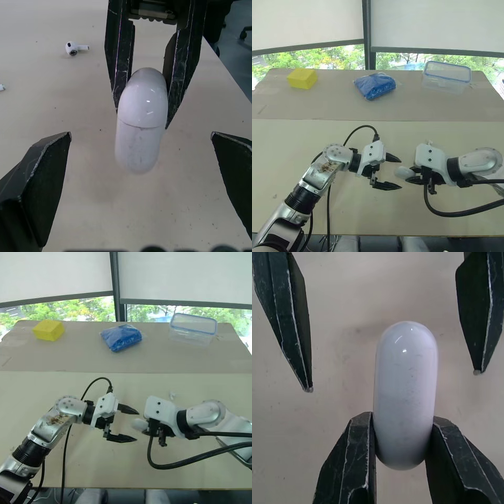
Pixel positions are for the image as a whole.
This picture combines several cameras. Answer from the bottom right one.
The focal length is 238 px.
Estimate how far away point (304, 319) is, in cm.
10.0
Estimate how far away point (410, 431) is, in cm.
7.7
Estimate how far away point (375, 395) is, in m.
0.082
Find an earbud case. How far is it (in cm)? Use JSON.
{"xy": [405, 383], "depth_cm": 7.4}
